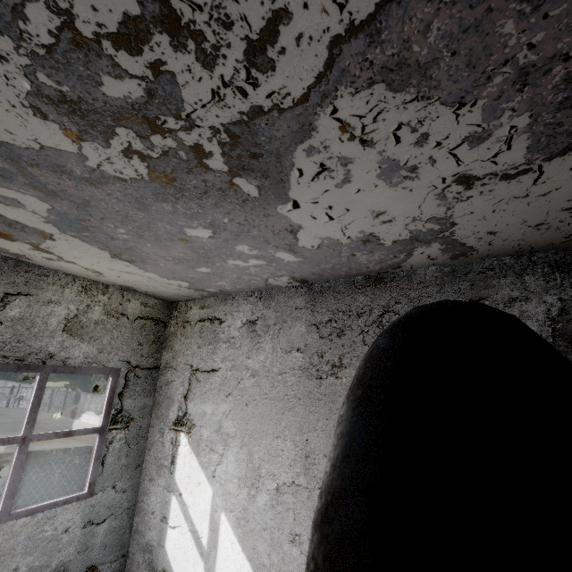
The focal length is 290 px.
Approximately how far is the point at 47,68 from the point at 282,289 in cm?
466

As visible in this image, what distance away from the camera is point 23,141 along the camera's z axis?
2.41 meters

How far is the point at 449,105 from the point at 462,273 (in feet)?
10.0

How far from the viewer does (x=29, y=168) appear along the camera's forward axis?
9.00 ft

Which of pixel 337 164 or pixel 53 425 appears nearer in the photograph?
pixel 337 164

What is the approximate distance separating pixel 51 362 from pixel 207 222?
4.55 metres

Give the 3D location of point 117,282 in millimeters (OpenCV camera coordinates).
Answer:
(-3741, -69, 6352)

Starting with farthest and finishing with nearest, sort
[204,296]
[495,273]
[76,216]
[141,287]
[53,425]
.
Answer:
[53,425] > [204,296] > [141,287] > [495,273] > [76,216]

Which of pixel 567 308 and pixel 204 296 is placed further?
pixel 204 296

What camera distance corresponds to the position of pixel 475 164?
2.41 meters

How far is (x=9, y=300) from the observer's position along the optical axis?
5027 mm

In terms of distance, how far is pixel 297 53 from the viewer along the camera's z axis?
1.64 meters

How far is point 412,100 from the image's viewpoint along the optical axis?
1.89 metres

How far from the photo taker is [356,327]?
16.3 ft

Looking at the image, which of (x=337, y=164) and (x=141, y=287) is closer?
(x=337, y=164)

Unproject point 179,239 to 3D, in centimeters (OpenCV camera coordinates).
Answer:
(-152, -67, 407)

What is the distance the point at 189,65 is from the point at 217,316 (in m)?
5.54

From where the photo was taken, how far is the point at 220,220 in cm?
350

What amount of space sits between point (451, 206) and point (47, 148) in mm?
3847

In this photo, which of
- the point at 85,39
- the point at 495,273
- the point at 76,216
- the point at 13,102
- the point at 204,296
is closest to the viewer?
the point at 85,39

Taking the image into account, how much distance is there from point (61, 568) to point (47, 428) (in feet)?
20.4

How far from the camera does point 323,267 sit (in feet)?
15.9

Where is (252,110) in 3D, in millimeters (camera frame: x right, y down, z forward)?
(-236, -1239, 2018)
